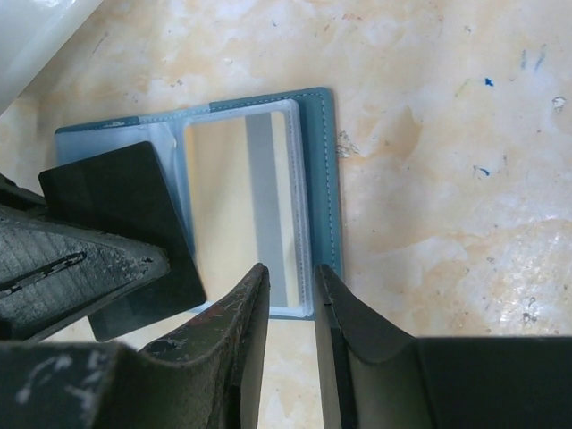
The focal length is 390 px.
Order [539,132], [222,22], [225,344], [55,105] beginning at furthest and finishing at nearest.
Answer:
[55,105] → [222,22] → [539,132] → [225,344]

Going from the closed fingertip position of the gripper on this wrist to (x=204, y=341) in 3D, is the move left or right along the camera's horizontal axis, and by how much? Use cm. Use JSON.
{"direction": "left", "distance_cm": 1.8}

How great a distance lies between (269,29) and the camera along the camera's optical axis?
175mm

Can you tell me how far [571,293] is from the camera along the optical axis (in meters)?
0.142

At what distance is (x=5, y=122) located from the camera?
0.242 metres

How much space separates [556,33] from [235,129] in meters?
0.131

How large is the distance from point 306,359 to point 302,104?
0.395 ft

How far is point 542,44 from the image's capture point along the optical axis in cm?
13.8

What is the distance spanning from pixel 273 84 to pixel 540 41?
0.352 feet

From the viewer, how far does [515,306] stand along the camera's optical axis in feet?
0.493

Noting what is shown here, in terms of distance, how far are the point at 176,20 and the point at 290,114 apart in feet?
0.265

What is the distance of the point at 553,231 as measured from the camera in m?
0.142

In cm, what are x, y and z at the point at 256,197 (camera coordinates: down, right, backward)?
(-0.8, -1.3, -17.7)

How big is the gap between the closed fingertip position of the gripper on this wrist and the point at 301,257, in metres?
0.026

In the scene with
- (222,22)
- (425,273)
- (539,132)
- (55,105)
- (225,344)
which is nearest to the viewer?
(225,344)

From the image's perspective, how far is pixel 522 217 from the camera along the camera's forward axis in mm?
146

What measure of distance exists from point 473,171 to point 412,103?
0.037 m

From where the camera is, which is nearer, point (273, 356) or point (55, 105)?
point (273, 356)

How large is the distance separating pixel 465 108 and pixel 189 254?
0.141 m

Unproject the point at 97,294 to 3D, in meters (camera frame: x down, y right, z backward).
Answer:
(0.035, -0.081, -0.169)

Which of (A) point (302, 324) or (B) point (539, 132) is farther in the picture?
(A) point (302, 324)

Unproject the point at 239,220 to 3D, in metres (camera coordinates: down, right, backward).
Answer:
(0.003, -0.022, -0.183)

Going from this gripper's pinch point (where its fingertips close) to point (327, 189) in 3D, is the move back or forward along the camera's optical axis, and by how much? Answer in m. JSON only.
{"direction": "forward", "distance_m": 0.022}

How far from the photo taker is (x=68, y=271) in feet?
0.540

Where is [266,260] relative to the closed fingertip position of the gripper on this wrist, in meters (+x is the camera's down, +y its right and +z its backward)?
(0.000, -0.011, -0.031)

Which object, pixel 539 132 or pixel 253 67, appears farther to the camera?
pixel 253 67

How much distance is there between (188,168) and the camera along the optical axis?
0.629ft
